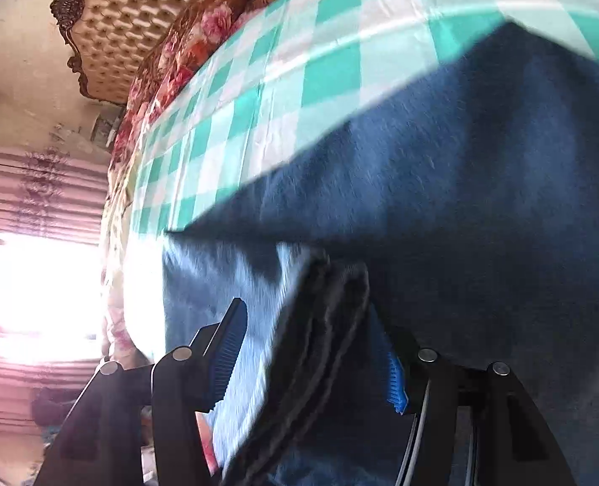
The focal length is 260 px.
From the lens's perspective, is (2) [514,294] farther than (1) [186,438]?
Yes

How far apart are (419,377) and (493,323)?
41 mm

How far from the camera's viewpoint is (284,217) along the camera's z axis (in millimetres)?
160

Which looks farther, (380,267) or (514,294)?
(380,267)

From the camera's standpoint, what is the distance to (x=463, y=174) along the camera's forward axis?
0.273 ft

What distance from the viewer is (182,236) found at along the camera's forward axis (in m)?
0.229

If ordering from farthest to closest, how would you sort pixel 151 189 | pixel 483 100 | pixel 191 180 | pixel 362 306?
pixel 151 189
pixel 191 180
pixel 362 306
pixel 483 100

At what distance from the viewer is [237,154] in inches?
9.52

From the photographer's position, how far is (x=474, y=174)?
8.0 centimetres

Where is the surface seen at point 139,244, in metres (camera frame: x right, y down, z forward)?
(-0.349, 0.003, 0.491)

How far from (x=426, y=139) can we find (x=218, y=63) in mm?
420

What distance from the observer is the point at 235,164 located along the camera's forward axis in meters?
0.241

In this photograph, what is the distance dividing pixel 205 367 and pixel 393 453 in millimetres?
103

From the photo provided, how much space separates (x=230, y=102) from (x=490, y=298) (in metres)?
0.319

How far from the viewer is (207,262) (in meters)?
0.192

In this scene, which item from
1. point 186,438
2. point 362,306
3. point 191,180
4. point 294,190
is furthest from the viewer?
point 191,180

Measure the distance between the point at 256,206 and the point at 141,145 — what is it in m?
0.811

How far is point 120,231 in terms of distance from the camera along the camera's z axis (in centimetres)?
73.1

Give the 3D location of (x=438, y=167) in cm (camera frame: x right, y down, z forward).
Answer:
(5.5, -3.0, 9.0)

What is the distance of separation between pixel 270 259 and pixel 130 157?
130.5cm

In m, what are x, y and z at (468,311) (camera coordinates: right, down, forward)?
(0.066, 0.027, 0.084)

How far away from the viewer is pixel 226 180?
0.820 ft

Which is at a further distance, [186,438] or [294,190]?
[294,190]
